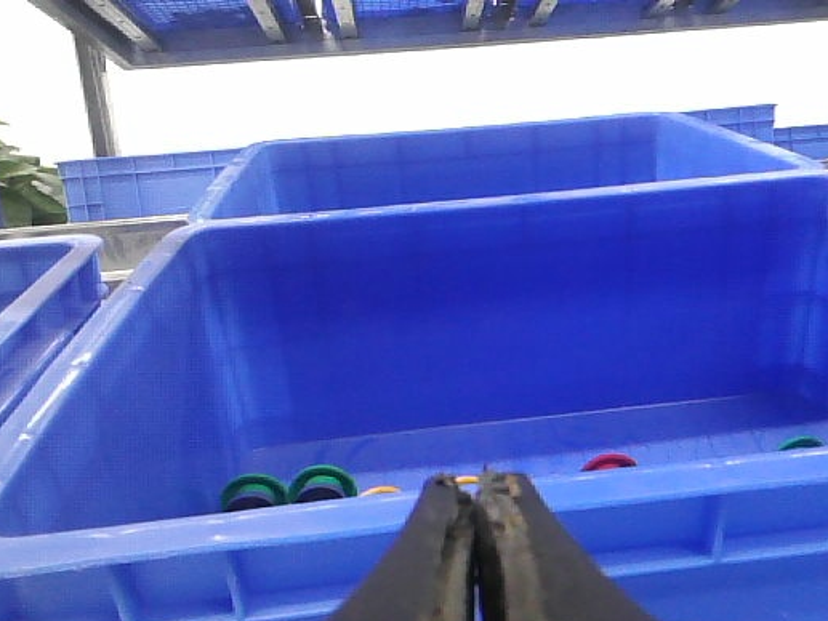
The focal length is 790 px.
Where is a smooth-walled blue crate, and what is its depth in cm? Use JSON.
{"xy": [351, 172], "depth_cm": 76.8}
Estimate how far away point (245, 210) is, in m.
0.638
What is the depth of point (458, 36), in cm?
186.1
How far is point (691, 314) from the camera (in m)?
0.537
